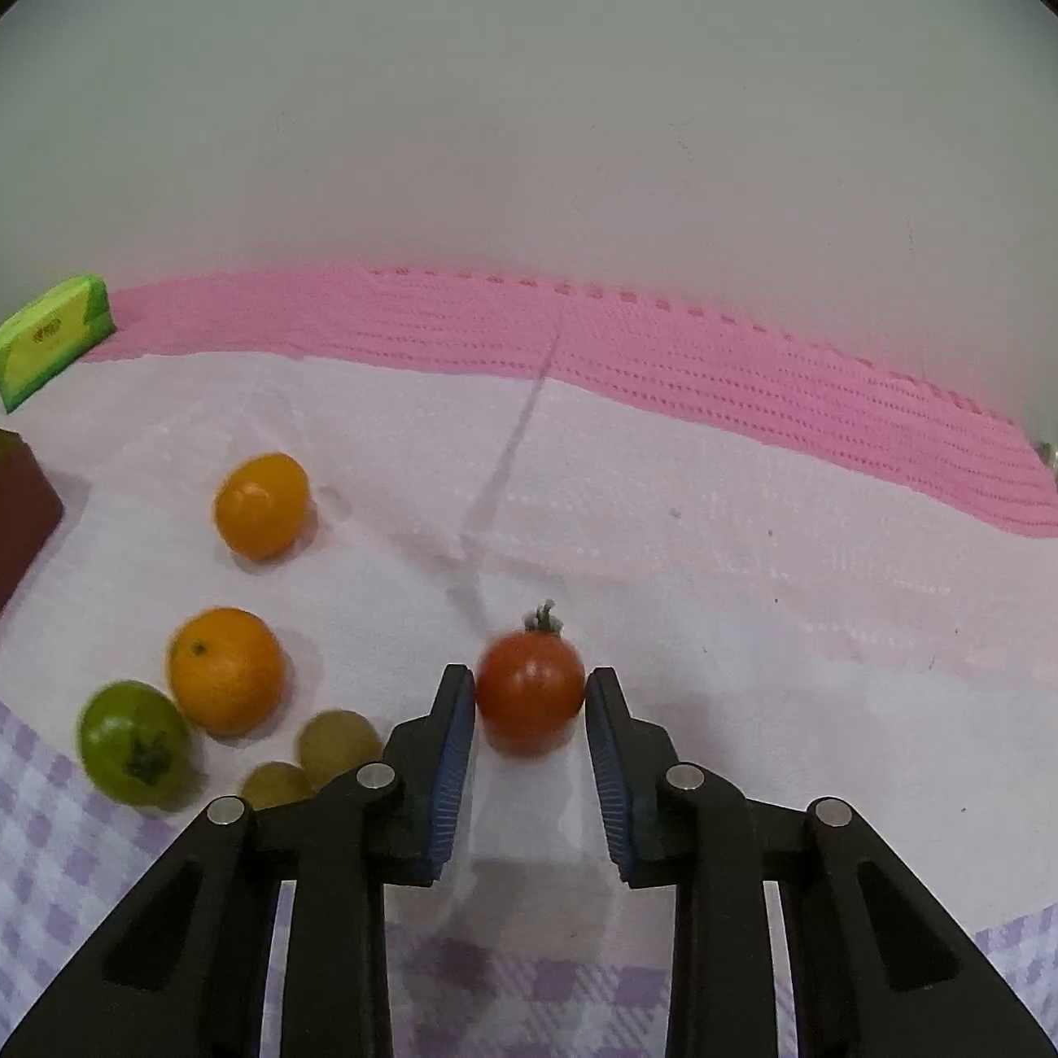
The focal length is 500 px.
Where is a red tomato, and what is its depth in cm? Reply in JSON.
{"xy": [526, 674], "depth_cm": 11.0}
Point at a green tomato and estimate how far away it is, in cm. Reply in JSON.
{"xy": [133, 740], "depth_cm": 9.6}
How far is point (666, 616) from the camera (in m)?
0.165
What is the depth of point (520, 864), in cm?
11.3
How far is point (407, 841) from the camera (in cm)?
6.7
